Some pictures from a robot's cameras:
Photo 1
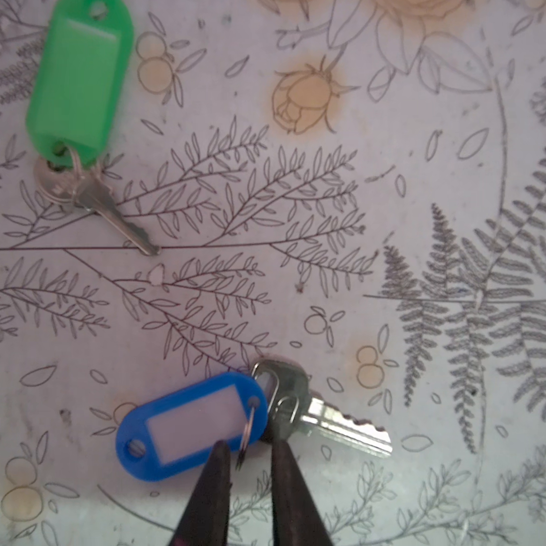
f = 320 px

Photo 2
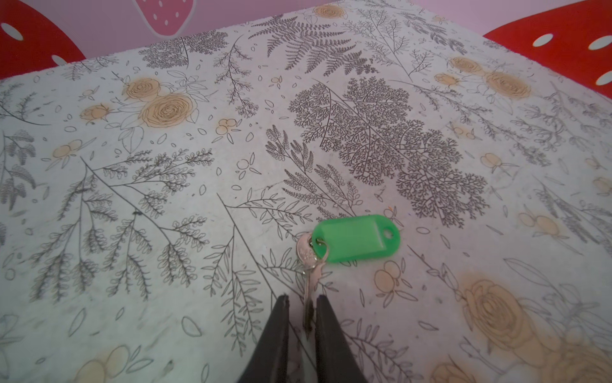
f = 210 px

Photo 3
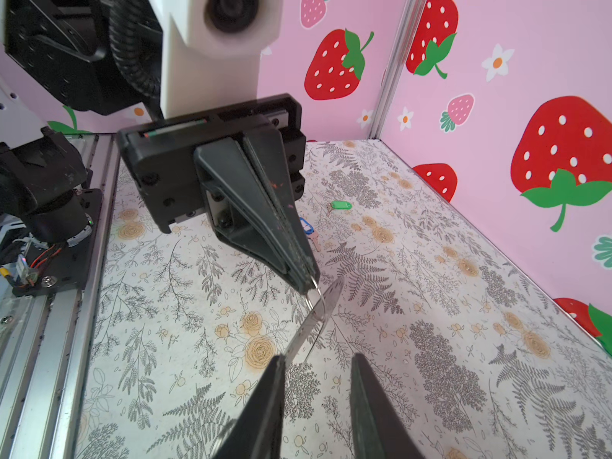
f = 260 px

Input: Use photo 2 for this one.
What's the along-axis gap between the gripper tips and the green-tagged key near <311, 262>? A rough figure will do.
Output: 2 centimeters
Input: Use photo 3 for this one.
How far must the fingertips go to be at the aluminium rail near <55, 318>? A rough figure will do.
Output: 39 centimeters
